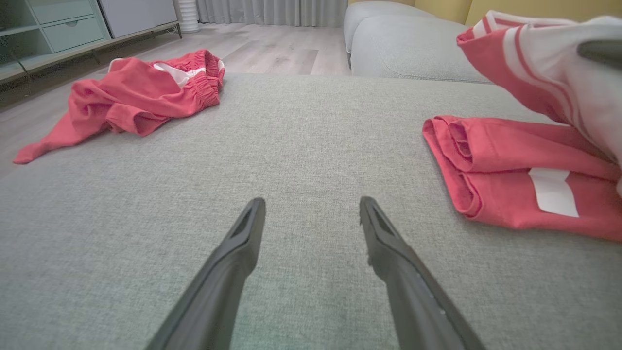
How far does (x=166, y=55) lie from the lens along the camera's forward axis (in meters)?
1.878

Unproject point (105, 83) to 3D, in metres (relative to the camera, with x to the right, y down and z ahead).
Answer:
(-0.200, -0.101, 0.221)

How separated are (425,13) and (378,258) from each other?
1.865 m

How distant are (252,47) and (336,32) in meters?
1.216

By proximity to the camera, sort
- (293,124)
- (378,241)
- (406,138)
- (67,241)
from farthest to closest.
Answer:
(293,124) → (406,138) → (67,241) → (378,241)

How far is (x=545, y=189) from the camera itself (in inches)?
6.27

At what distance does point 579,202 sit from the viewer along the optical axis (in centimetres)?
15.3

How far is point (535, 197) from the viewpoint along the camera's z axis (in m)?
0.158

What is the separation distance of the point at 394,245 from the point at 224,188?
14.0cm

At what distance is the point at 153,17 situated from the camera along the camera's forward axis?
199.3 cm

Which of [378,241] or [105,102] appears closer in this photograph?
[378,241]

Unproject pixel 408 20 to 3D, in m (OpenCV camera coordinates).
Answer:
(0.422, -0.732, 1.012)

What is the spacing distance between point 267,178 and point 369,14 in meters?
1.649

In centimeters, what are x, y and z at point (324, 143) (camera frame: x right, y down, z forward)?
(1.2, -4.1, 21.9)

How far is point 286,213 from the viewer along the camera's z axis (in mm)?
164

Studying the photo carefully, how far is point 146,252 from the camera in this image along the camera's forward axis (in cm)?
14.6

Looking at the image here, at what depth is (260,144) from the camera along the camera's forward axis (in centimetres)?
21.9

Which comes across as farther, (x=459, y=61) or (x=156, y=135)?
(x=459, y=61)

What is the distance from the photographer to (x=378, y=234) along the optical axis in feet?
0.276

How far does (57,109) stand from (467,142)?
5.681 feet

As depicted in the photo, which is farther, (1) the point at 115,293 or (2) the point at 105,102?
(2) the point at 105,102

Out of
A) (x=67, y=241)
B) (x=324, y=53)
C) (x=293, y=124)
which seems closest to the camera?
(x=67, y=241)

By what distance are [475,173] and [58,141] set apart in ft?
1.262
